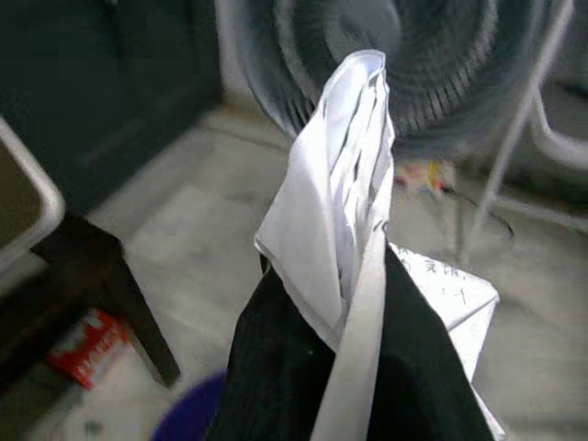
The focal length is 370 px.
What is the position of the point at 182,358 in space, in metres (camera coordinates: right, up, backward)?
(-0.233, -0.299, -0.792)

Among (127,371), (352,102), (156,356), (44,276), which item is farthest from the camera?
(127,371)

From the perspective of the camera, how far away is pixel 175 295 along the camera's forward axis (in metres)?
0.882

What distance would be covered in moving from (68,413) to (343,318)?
877 mm

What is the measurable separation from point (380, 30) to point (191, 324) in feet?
2.381

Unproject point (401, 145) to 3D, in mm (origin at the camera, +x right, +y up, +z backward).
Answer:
(103, 67, -350)

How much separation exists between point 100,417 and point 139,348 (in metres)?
0.223

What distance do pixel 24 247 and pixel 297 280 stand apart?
0.364 meters

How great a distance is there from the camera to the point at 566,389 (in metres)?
0.802

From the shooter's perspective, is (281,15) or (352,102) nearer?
(352,102)

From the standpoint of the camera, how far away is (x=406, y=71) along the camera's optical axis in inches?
12.63

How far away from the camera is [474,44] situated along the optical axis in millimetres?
297

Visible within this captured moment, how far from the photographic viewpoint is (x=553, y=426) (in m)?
0.765

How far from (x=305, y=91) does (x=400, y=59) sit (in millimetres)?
99

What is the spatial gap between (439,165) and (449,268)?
4.034 feet

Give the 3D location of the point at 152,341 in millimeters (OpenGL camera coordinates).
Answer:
(-234, -207, -625)

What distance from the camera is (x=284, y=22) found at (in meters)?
0.347

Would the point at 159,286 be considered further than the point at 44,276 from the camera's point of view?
Yes

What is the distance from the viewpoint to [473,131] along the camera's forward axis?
1.054ft

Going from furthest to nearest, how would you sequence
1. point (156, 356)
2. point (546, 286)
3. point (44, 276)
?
point (546, 286), point (156, 356), point (44, 276)

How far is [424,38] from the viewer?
30.4cm

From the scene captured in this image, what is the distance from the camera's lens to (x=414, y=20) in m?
0.299

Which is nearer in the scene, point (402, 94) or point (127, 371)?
point (402, 94)
